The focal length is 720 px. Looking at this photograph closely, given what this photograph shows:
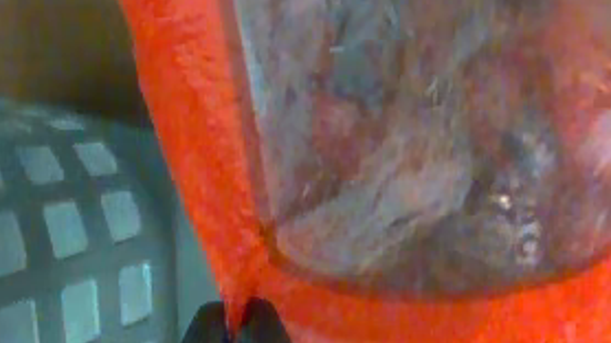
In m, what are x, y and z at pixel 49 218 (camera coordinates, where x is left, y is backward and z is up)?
(0.085, -0.235, -0.016)

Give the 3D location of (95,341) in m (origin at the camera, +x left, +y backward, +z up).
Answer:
(0.073, -0.251, -0.059)

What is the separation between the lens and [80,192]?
0.811ft

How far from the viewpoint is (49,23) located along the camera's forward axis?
38.8 cm

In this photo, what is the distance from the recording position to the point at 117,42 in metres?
0.341

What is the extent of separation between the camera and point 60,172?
0.811 ft

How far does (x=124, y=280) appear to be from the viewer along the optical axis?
257 millimetres

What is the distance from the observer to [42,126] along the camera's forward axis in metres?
0.267

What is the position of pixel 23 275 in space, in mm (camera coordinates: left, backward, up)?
(91, -226, -33)

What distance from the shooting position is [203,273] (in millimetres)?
299

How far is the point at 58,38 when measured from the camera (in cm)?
38.2

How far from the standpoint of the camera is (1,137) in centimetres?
24.4
